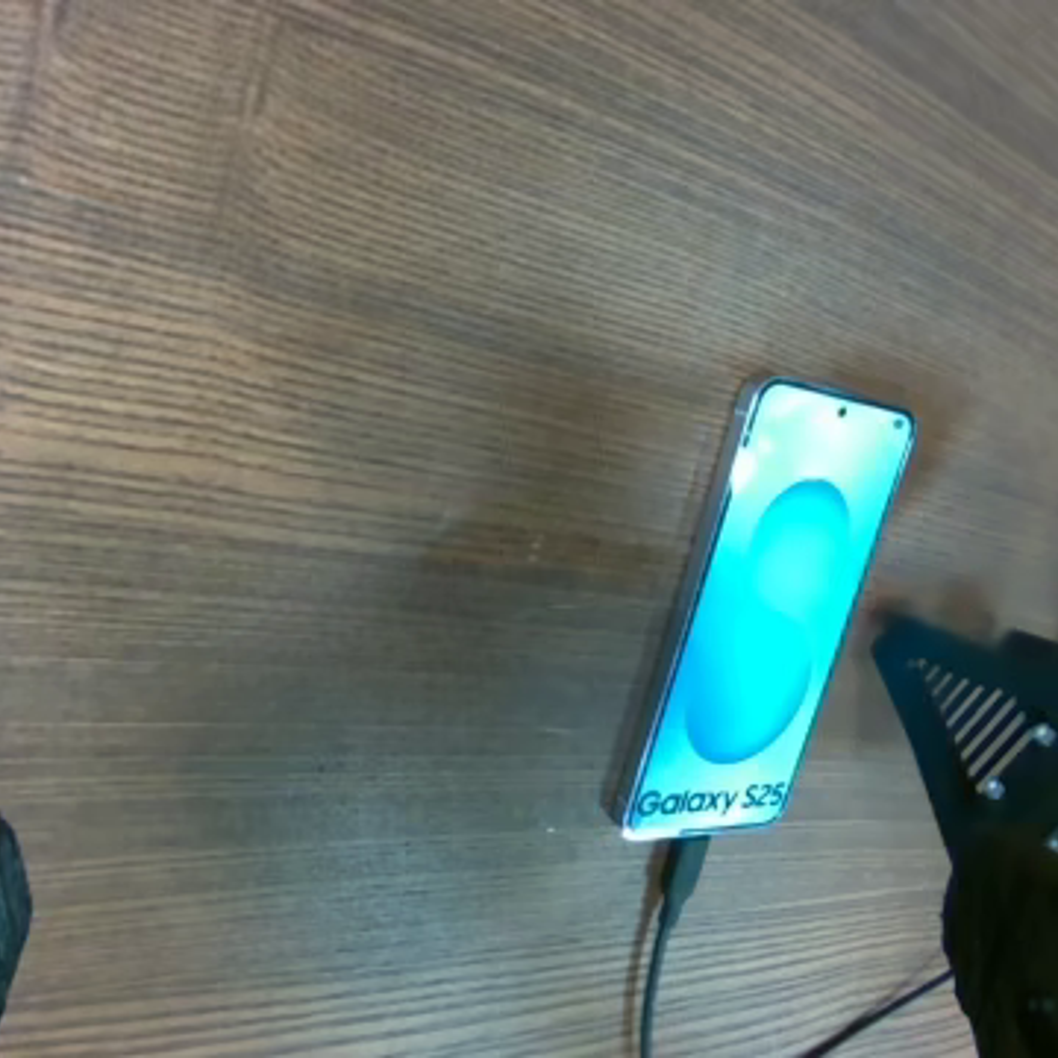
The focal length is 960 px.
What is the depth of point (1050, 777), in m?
0.256
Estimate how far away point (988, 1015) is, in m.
0.088
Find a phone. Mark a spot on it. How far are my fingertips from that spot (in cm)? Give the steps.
Where the fingertips would meet: at (491, 868), depth ≈ 9.5 cm
Phone: at (815, 454), depth ≈ 27.4 cm
Ahead = object depth - fingertip depth = 27.4 - 9.5 = 17.9 cm
Right of the fingertips ≈ 9.1 cm
Down from the fingertips ≈ -5.6 cm
Straight-line distance = √(ahead² + right² + down²) = √(17.9² + 9.1² + (-5.6)²) = 20.8 cm
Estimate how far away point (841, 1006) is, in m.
0.404
